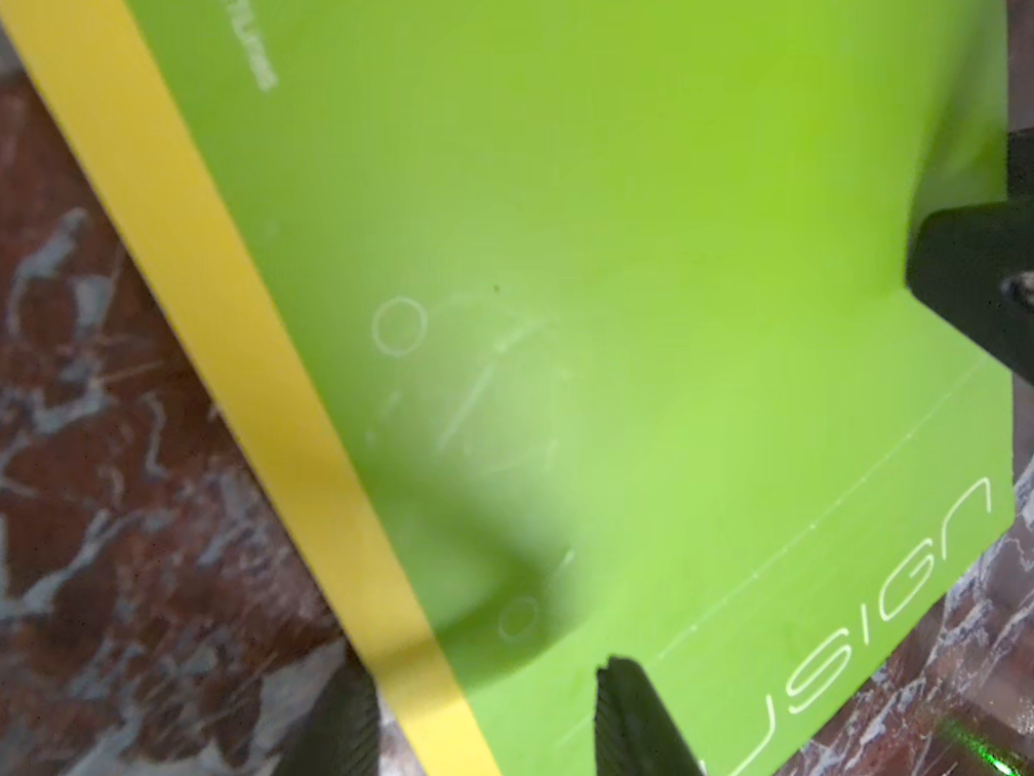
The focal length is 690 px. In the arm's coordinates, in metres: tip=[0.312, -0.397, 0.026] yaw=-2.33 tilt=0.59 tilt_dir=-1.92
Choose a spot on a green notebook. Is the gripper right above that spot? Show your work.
Green notebook: pixel (575, 119)
Spot straight below the gripper: (475, 678)
Gap right in the picture: about 0.014 m
Gap up in the picture: about 0.072 m
Picture right, in the arm's axes = (cos(yaw), sin(yaw)) = (cos(-2.33), sin(-2.33)) = (-0.688, -0.725)
Picture up, in the arm's axes = (-sin(yaw), cos(yaw)) = (0.725, -0.688)
Move = gap right * picture right + gap up * picture up = 0.014 * (-0.688, -0.725) + 0.072 * (0.725, -0.688) = (0.043, -0.060) m
New position = tip + move = (0.312, -0.397) + (0.043, -0.060) = (0.355, -0.457) m
Distance to move = sqrt(0.043^2 + (-0.060)^2) = 0.074 m
Lined up (within 0.02 m)? 0.074 >= 0.02, so no
